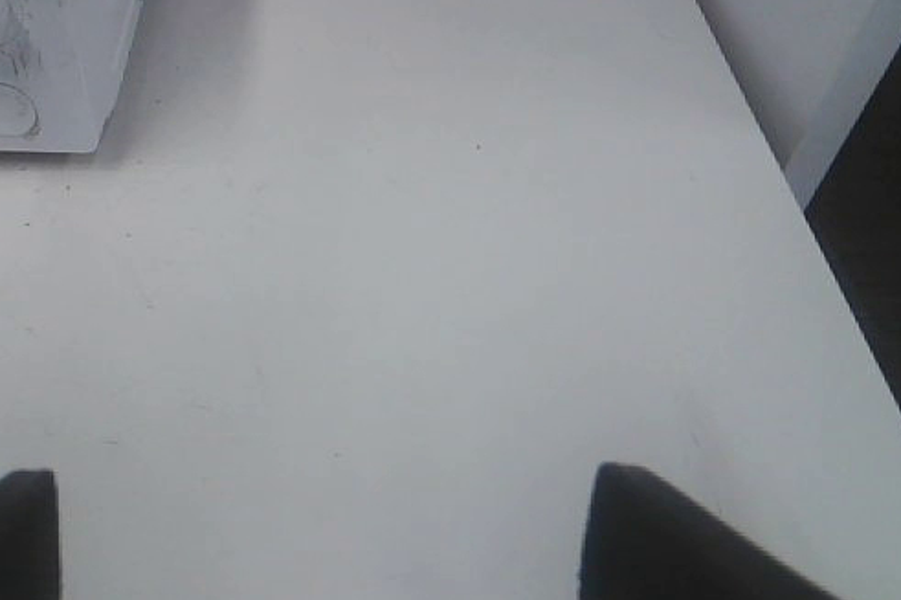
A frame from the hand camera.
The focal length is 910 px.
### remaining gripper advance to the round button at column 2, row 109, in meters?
Roughly 0.40 m.

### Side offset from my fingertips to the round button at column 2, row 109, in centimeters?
16 cm left, approximately.

